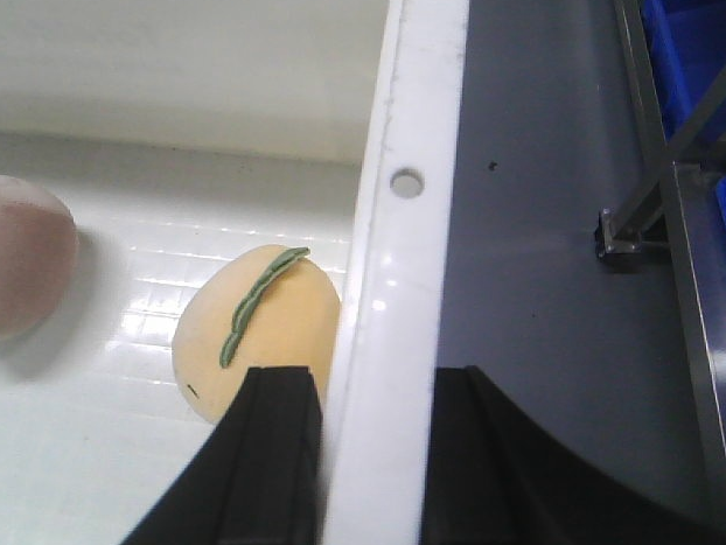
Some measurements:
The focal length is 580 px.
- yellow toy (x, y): (263, 325)
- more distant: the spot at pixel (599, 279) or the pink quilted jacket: Pink quilted jacket not visible
